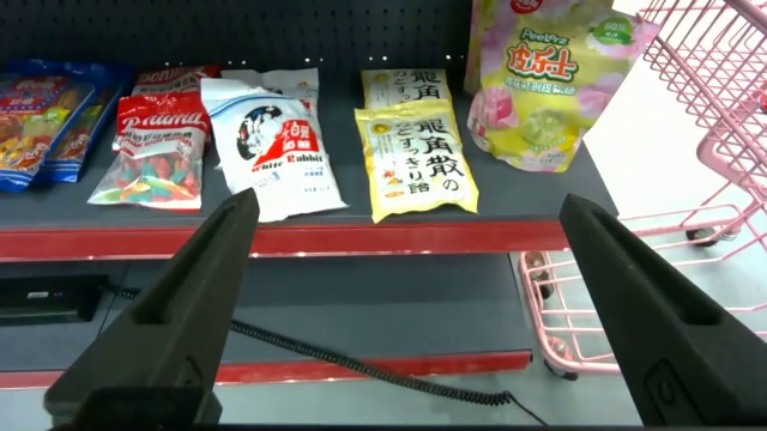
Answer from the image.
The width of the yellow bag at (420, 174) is 11.9 centimetres.
